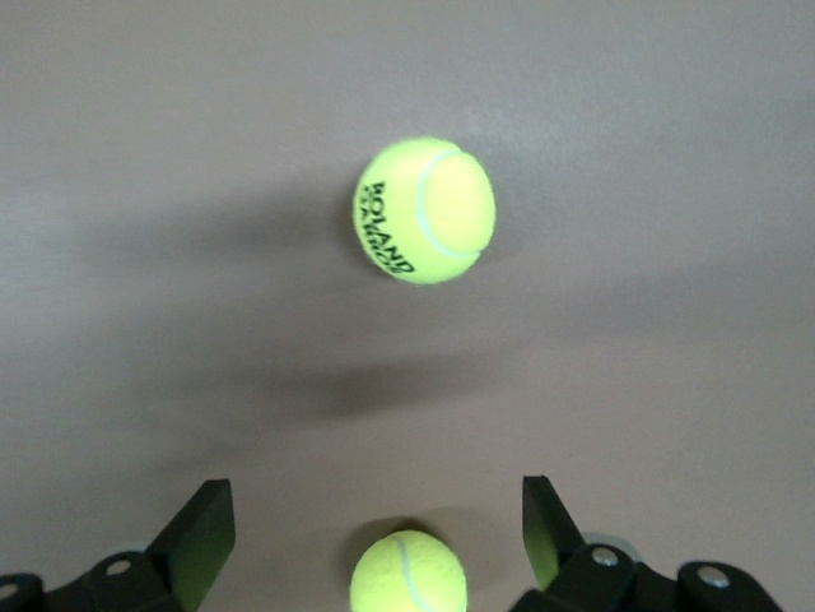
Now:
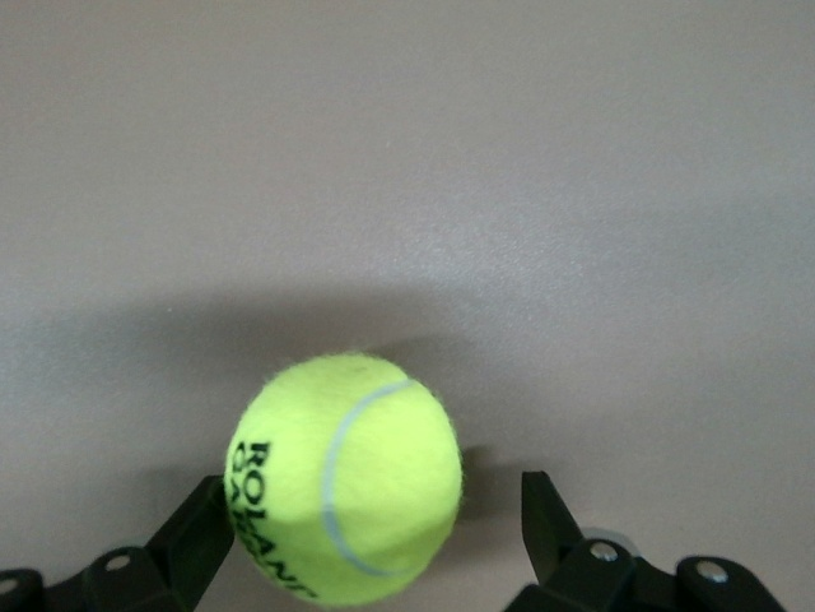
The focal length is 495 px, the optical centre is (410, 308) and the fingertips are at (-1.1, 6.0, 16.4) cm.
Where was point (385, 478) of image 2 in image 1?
[452, 199]
